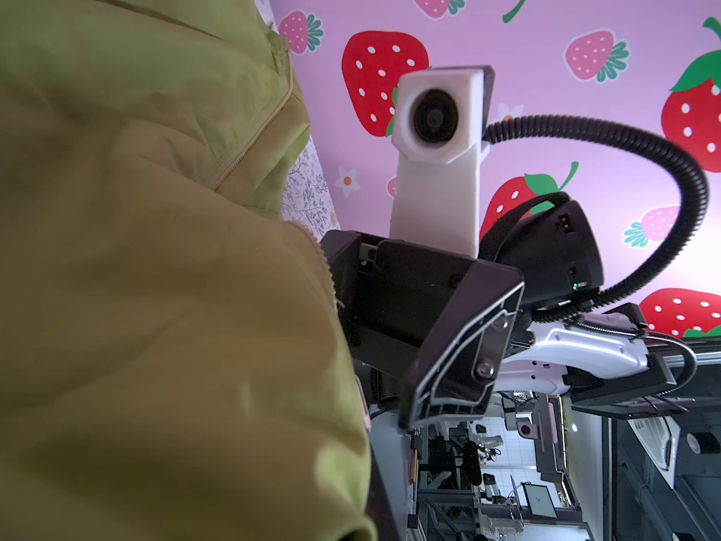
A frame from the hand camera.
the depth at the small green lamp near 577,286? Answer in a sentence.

Looking through the camera, the small green lamp near 577,286 is about 19.8 centimetres away.

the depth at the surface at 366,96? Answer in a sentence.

Looking through the camera, the surface at 366,96 is about 61.7 centimetres away.

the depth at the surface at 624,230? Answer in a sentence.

Looking through the camera, the surface at 624,230 is about 59.5 centimetres away.

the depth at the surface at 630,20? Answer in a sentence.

Looking through the camera, the surface at 630,20 is about 49.0 centimetres away.

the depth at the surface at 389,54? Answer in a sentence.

Looking through the camera, the surface at 389,54 is about 58.2 centimetres away.

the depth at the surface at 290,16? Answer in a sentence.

Looking through the camera, the surface at 290,16 is about 59.6 centimetres away.

